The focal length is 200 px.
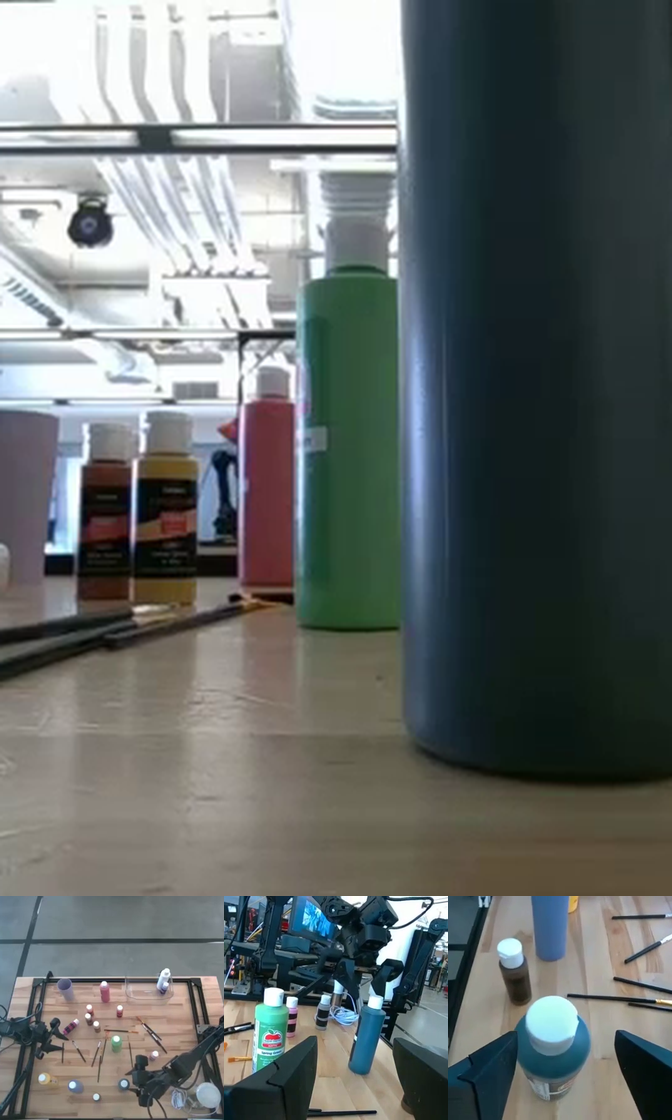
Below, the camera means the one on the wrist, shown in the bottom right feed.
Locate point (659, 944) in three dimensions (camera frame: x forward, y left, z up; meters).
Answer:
(0.359, -0.175, 0.112)

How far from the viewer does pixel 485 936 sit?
0.364 meters

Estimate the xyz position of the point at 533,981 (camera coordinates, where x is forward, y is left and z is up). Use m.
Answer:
(0.315, 0.042, 0.041)

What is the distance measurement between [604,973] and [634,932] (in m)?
0.119

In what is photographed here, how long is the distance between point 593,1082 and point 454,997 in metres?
0.228

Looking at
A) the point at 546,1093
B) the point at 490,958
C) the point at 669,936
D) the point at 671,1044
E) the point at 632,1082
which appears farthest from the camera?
the point at 669,936

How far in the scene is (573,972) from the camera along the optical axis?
32.6 centimetres

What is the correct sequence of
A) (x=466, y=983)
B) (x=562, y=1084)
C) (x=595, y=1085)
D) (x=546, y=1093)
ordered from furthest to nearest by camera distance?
(x=466, y=983)
(x=595, y=1085)
(x=546, y=1093)
(x=562, y=1084)

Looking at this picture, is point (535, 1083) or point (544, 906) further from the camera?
point (544, 906)

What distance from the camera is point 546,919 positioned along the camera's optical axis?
26.8cm

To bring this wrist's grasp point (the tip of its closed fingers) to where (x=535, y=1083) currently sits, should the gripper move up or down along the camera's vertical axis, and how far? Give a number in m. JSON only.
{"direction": "down", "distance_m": 0.035}

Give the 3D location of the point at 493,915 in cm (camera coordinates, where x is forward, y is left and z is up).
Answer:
(39.4, 13.4, 18.4)

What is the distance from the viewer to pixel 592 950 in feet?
1.152

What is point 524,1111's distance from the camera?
0.734 feet

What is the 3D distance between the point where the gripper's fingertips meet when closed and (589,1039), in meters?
0.024

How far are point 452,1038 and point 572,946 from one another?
242 millimetres

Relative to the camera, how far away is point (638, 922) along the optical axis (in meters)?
0.393

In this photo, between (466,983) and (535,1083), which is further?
(466,983)

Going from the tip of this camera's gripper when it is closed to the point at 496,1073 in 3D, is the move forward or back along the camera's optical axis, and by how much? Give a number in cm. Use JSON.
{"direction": "back", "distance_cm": 3.6}

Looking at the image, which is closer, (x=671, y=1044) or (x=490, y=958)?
(x=671, y=1044)

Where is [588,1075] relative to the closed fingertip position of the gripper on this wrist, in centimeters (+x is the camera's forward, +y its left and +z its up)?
(13.6, -2.8, -6.5)

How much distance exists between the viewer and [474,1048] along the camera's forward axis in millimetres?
257

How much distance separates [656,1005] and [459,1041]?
0.279 m

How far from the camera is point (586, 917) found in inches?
15.68

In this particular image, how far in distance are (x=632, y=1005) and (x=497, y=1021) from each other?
0.636 ft

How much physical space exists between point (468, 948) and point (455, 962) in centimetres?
114.3

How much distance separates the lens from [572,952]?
0.348 m
